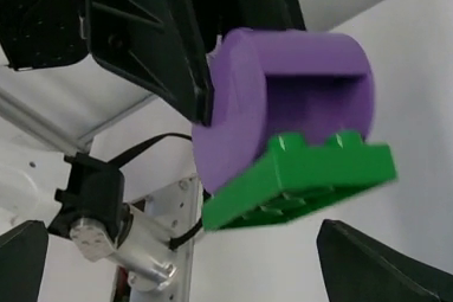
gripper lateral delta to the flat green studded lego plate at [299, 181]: 27 mm right
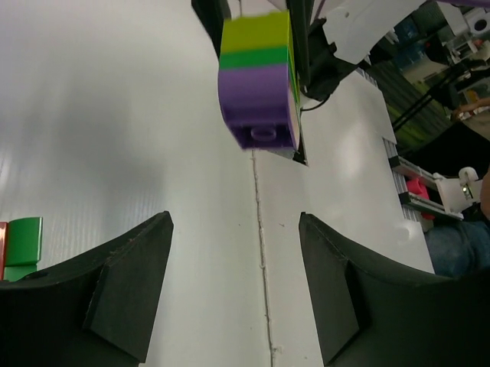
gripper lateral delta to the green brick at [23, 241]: 153 mm left
